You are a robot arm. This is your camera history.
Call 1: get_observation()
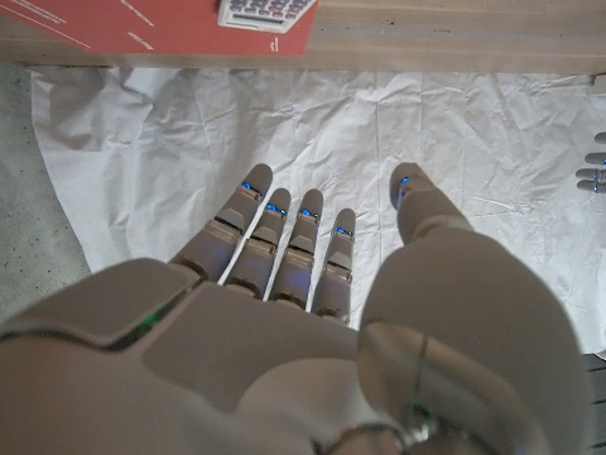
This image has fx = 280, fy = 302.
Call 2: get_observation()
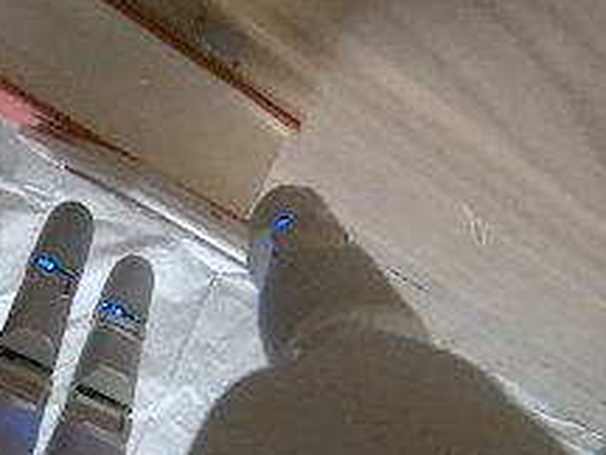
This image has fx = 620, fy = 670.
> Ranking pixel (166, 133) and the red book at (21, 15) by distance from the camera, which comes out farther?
Pixel (166, 133).
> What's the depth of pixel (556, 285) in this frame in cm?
26.1 cm.
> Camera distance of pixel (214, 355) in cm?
71.1 cm.
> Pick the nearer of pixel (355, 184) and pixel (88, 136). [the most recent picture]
Pixel (88, 136).
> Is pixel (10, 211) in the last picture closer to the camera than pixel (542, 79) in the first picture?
Yes.
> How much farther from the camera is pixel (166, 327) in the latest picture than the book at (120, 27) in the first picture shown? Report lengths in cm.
42.4 cm.
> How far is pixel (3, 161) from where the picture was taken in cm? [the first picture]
57.8 cm.
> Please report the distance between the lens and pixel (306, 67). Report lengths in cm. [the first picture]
59.7 cm.
